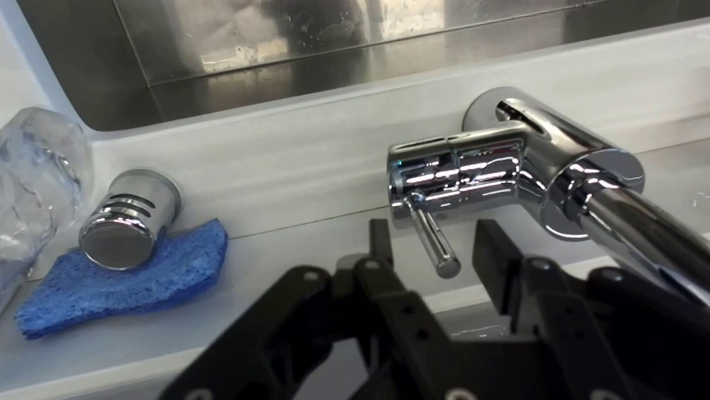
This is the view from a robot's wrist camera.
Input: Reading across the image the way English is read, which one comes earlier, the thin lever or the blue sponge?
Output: the blue sponge
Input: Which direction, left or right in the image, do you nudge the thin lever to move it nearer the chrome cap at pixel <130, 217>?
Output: left
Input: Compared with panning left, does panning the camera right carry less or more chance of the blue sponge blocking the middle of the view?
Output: less
